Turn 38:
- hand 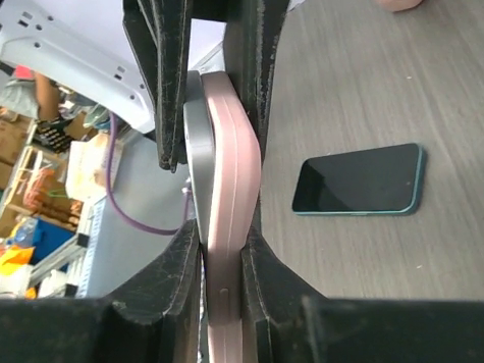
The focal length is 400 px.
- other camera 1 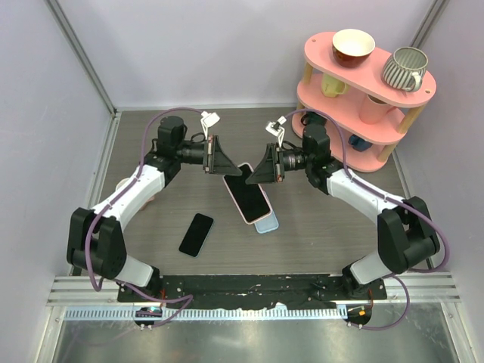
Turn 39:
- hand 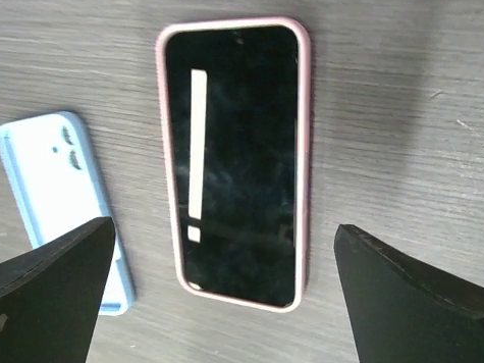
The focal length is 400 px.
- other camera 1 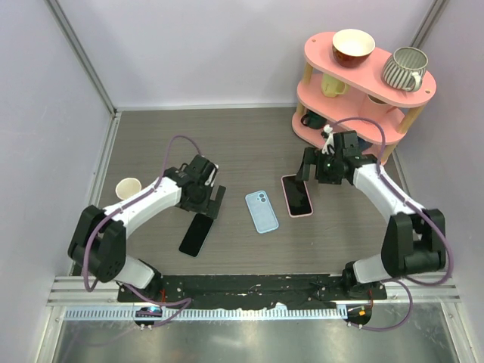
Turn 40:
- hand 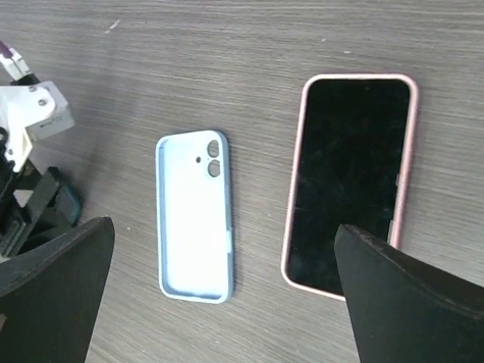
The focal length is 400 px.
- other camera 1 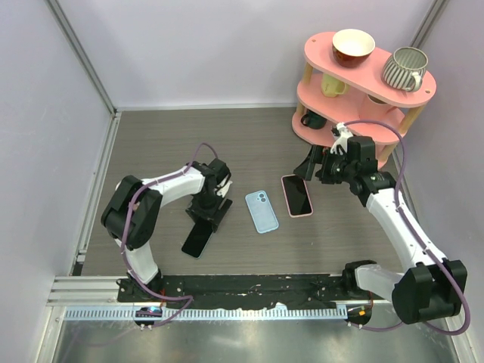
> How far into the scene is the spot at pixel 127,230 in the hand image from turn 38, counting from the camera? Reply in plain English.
About 760 mm from the camera.
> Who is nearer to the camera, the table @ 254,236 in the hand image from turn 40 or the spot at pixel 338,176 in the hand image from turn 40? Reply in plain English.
Closer: the spot at pixel 338,176 in the hand image from turn 40
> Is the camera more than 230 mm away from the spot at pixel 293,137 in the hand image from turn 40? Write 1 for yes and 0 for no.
1
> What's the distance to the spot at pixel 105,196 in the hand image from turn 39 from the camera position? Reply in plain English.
Estimated at 273 mm.
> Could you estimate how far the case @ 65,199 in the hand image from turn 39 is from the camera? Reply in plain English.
Estimated at 286 mm.
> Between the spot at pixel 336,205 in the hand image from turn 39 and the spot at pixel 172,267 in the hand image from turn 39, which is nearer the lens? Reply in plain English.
The spot at pixel 336,205 in the hand image from turn 39 is in front.
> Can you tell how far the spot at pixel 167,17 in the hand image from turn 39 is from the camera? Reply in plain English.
Approximately 218 mm.
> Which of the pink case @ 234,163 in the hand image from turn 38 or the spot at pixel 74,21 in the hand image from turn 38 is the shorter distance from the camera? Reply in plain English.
The pink case @ 234,163 in the hand image from turn 38 is nearer the lens.
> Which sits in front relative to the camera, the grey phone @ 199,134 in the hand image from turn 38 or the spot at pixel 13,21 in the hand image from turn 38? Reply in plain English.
The nearer one is the grey phone @ 199,134 in the hand image from turn 38.
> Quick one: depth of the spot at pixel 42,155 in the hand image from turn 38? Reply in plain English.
Looks like 3042 mm.
